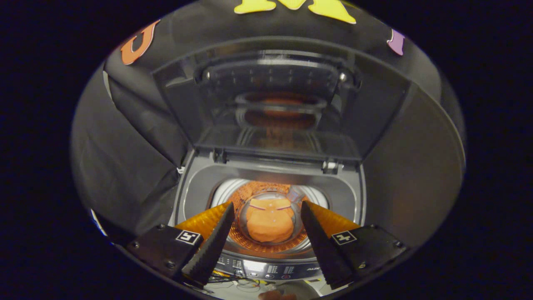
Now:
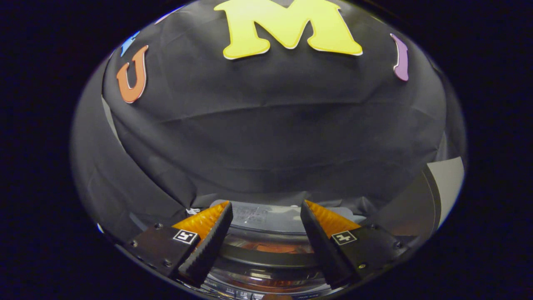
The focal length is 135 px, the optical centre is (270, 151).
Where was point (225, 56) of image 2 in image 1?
[235, 11]
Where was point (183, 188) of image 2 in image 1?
[174, 144]
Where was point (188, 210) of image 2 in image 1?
[179, 169]
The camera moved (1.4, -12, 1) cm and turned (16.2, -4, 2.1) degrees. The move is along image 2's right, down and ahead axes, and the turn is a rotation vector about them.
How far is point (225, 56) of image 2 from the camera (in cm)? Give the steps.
Same point in image 1: (235, 11)
Lens distortion: too large to triangulate
Estimated depth ~ 24.8 cm
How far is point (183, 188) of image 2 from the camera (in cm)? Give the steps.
Same point in image 1: (174, 144)
Lens distortion: too large to triangulate
Estimated depth ~ 80.8 cm
